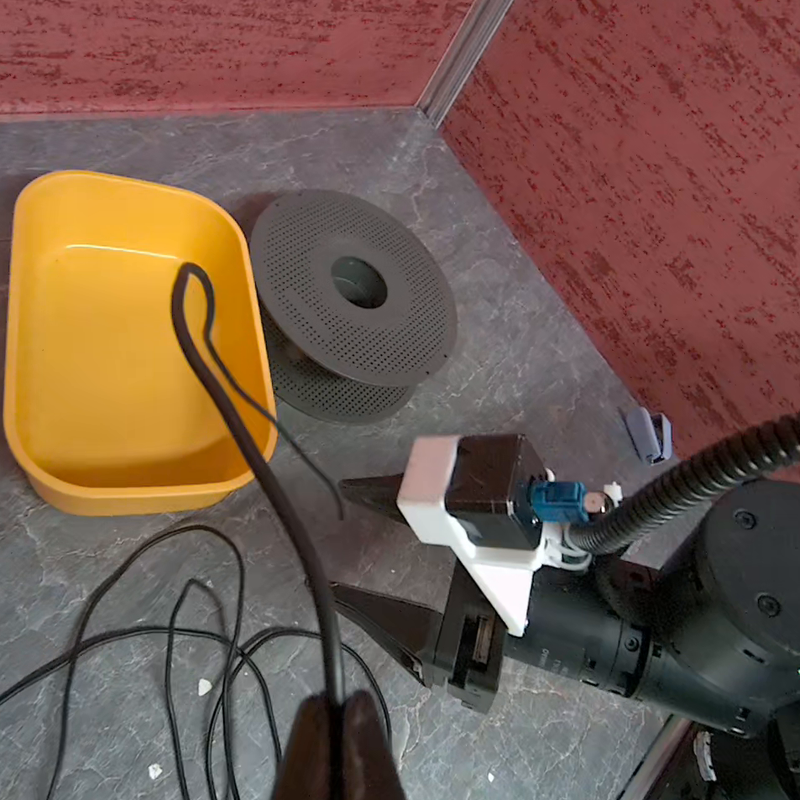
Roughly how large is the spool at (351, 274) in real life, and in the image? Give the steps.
Physical size: about 20.2 cm
Opposite edges: (337, 192), (377, 419)
Size in the image = sqrt((377 - 337)^2 + (419 - 192)^2) = 230 px
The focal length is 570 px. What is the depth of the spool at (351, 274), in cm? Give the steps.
Distance = focal length * physical size / size in the image = 570 * 20.2 / 230 = 50.1 cm
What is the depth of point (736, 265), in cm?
64.1
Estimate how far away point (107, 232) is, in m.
0.466
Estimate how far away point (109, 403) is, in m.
0.416
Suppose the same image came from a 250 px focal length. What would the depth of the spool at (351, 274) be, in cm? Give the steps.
Distance = focal length * physical size / size in the image = 250 * 20.2 / 230 = 22.0 cm
